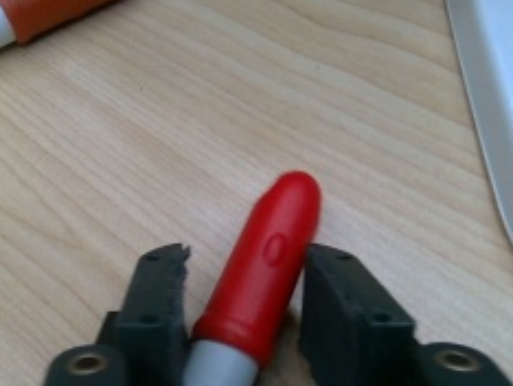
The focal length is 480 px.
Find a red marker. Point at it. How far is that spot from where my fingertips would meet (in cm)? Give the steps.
Where the fingertips would meet: pixel (243, 278), depth ≈ 11.2 cm
Red marker: pixel (235, 327), depth ≈ 8.4 cm
Forward = object depth - fingertip depth = 8.4 - 11.2 = -2.8 cm
Right of the fingertips ≈ -0.4 cm
Down from the fingertips ≈ 0.7 cm
Total distance = sqrt(forward^2 + right^2 + down^2) = sqrt((-2.8)^2 + (-0.4)^2 + 0.7^2) = 2.9 cm
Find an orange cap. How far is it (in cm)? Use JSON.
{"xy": [42, 14], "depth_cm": 14.3}
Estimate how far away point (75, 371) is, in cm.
6.4
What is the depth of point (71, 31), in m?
0.15
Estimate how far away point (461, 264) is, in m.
0.12
